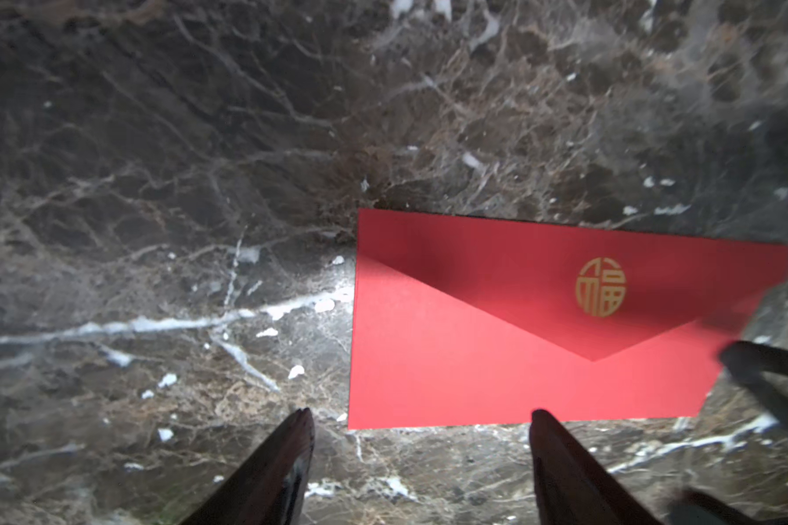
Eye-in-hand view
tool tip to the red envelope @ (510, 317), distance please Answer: The red envelope @ (510, 317) is located 71 millimeters from the end effector's fingertips.
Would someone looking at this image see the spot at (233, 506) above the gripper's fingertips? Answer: No.
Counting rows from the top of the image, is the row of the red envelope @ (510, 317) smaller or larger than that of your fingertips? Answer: The row number is smaller for the red envelope @ (510, 317).
